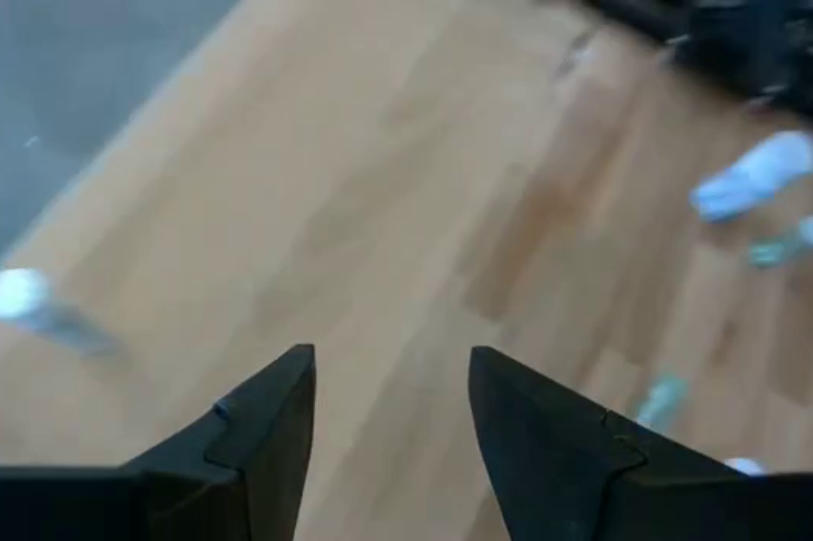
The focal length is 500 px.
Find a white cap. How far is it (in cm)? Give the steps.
Position in the image: (16, 289)
Edge pixels: (14, 270), (14, 320)
Span in the image = 320 − 270 = 50 px
Physical span ≈ 1.8 cm
Distance from the camera = focal length × physical span / span in the image = 500 × 1.8 / 50 = 18.0 cm
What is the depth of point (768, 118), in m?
0.52
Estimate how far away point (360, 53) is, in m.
0.31
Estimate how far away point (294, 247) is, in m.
0.27
